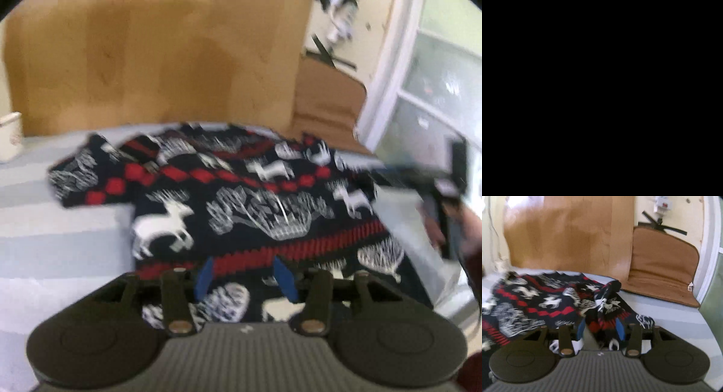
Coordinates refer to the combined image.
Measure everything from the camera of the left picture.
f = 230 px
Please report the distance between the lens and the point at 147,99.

approx. 43.1 cm

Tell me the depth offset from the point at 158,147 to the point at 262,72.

approx. 17.2 cm

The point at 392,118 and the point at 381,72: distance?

approx. 17.1 cm

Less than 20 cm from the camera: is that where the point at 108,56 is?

no

